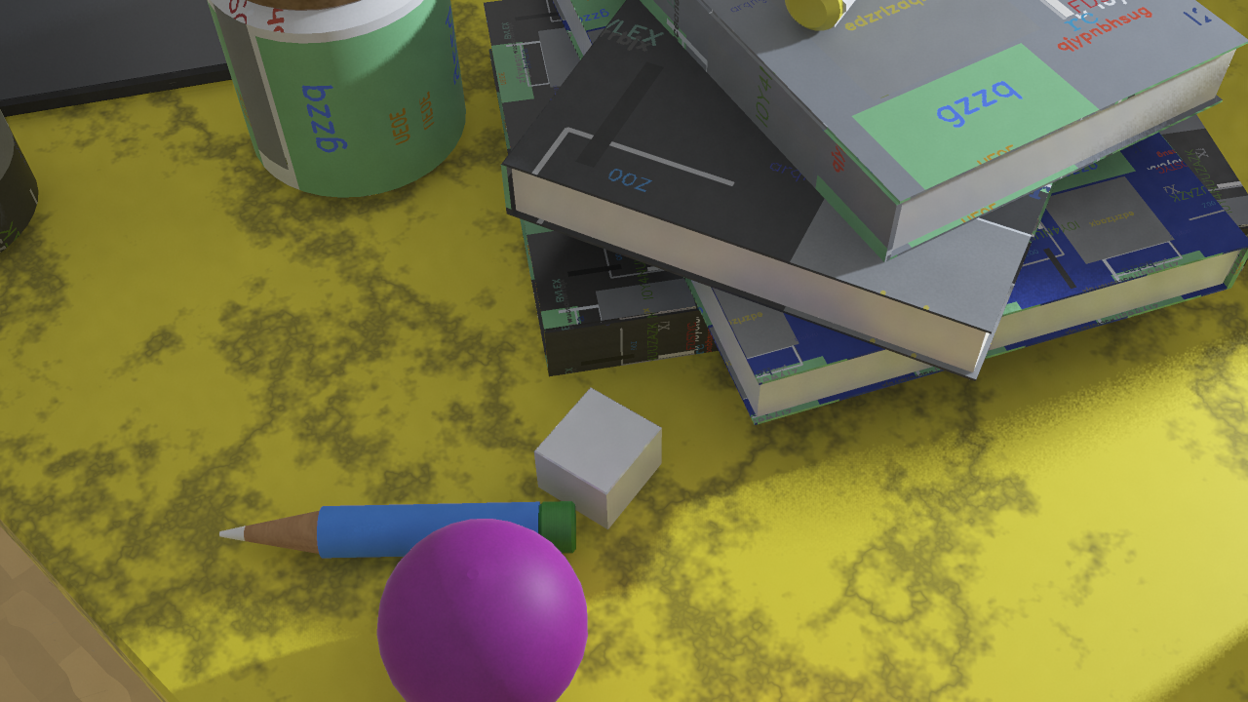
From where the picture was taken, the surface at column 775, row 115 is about 408 mm away.
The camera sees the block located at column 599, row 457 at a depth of 405 mm.
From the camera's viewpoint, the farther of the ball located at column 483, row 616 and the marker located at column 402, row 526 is the marker.
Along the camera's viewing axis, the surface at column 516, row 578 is 343 mm out.
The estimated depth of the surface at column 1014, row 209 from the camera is 399 mm.
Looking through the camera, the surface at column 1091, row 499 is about 418 mm away.
